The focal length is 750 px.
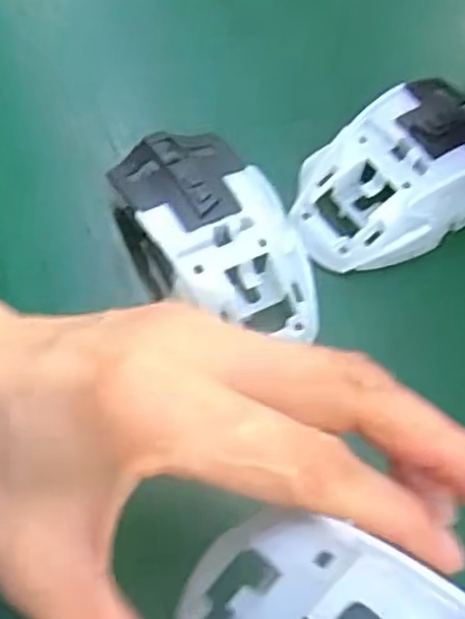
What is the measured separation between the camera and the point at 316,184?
1.073 feet

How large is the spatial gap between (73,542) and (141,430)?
0.115ft

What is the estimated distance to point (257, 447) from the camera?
160 millimetres

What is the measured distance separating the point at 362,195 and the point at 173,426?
0.196 m

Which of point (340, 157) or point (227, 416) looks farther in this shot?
point (340, 157)

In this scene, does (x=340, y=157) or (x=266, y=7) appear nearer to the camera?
(x=340, y=157)

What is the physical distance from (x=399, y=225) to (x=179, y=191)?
0.093 m

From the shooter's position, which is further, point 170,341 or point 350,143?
point 350,143

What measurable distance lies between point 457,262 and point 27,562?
237 millimetres

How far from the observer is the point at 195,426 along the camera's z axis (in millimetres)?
159

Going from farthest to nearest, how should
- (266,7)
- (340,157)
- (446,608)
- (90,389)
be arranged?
(266,7), (340,157), (90,389), (446,608)

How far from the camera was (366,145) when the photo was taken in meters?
0.323

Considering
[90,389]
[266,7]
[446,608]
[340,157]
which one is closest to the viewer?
[446,608]

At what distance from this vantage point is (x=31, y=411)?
6.64 inches

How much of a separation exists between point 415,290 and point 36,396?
211 millimetres

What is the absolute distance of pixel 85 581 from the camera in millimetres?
172

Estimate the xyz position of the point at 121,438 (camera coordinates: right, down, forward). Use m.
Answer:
(-0.023, 0.027, 0.159)

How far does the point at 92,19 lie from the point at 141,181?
145 millimetres

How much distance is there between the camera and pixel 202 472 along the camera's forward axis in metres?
0.161

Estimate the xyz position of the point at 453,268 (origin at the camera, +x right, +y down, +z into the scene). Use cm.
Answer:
(10.0, -1.8, 33.9)

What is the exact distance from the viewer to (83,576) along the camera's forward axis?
172 mm

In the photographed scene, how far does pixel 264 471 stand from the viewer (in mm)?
161

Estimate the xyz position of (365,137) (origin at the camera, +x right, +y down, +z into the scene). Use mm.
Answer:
(57, -74, 324)
